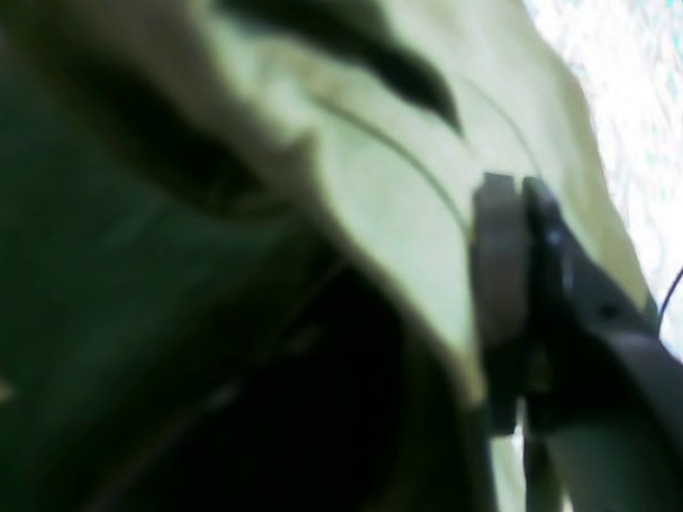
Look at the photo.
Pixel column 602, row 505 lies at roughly 0.075 metres from the camera.
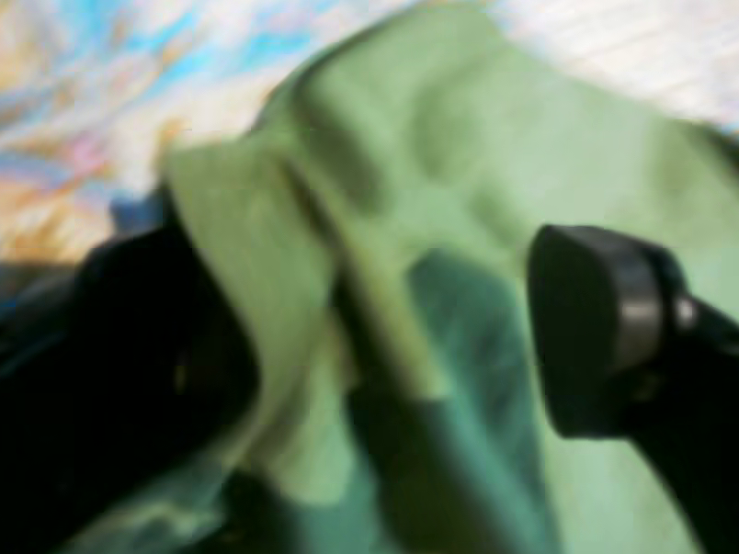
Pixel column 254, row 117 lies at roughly 0.151 metres from the camera.
